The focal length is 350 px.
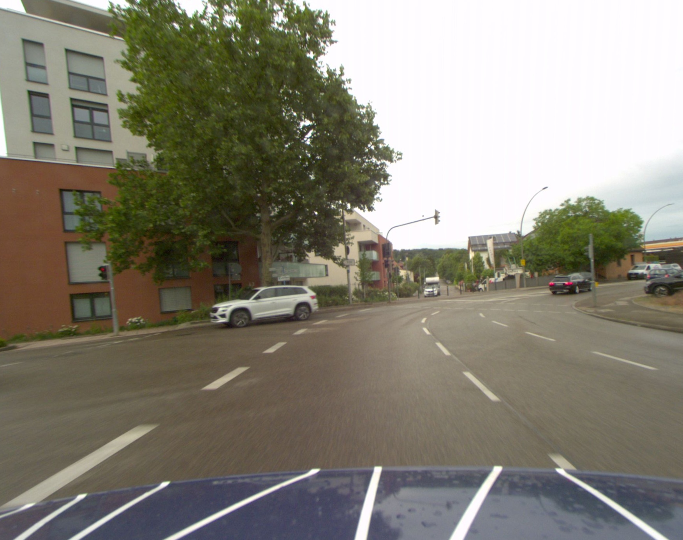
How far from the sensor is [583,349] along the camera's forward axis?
24.9 feet

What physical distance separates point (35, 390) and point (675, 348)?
1312cm

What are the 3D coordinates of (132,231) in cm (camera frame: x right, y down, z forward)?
(-994, -181, 1857)

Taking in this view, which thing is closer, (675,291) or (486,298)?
(675,291)

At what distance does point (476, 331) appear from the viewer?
11.2 m

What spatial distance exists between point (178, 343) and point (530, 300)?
20197 mm

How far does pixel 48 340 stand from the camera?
62.3 ft

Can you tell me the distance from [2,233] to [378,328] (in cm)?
1998

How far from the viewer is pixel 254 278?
25.4m

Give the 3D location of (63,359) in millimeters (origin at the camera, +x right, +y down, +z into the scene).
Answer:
(-7785, 2557, 10888)

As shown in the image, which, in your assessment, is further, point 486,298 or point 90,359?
point 486,298

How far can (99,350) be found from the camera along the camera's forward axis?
477 inches

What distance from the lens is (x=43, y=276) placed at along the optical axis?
67.5 ft

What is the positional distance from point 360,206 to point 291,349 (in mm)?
8730

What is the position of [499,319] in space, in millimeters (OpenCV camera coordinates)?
(6672, 2058, 14116)

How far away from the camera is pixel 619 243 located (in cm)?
3652

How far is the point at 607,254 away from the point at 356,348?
4342 cm

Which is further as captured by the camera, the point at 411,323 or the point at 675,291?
the point at 675,291

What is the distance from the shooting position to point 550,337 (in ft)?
30.7

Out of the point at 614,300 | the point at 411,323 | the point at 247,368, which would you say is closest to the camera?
the point at 247,368

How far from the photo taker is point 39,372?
883 centimetres

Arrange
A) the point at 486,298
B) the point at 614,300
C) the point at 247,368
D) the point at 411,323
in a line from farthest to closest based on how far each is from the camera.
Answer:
the point at 486,298 > the point at 614,300 > the point at 411,323 > the point at 247,368

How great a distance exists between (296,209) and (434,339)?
38.3 ft
